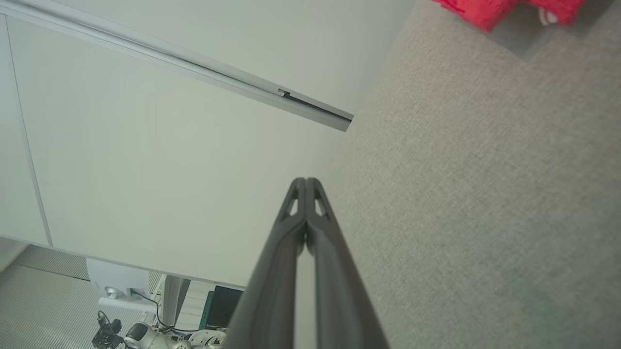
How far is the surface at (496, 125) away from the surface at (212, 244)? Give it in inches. 43.9 in.
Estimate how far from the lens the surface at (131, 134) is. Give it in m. 0.760 m.
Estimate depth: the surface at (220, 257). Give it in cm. 111.7 cm.
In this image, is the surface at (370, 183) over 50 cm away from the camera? No.
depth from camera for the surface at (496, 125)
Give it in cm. 16.2 cm.
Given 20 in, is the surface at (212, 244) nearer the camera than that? No.
